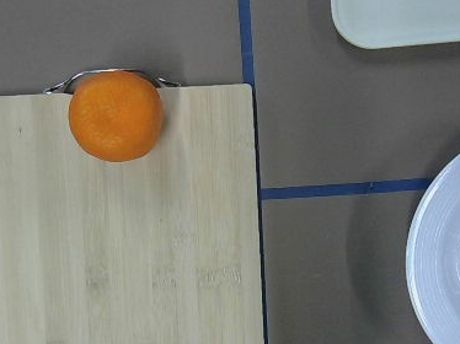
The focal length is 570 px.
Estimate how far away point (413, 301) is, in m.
0.47
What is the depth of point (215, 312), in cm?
49.4
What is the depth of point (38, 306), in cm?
49.6
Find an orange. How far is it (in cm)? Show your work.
Position in the image: (115, 106)
Edge pixels: (69, 116), (162, 116)
Span in the image = 162 − 69 = 93 px
Actual span ≈ 7.1 cm
Distance = focal length × actual span ÷ span in the image = 570 × 7.1 ÷ 93 = 43.5 cm
